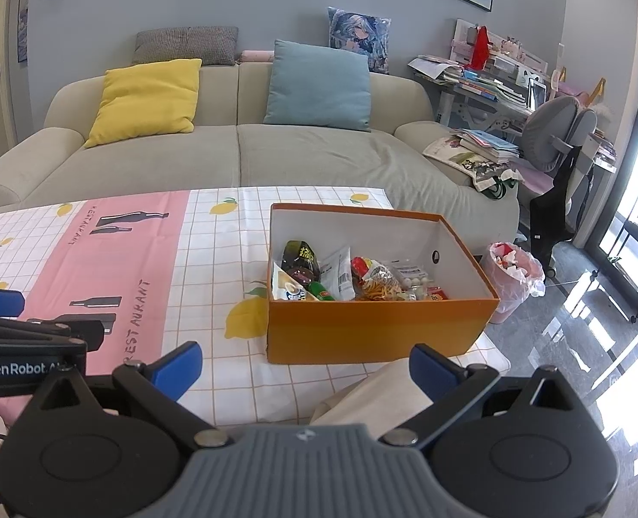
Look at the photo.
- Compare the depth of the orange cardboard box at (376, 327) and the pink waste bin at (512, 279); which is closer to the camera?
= orange cardboard box
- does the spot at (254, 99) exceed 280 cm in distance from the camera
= no
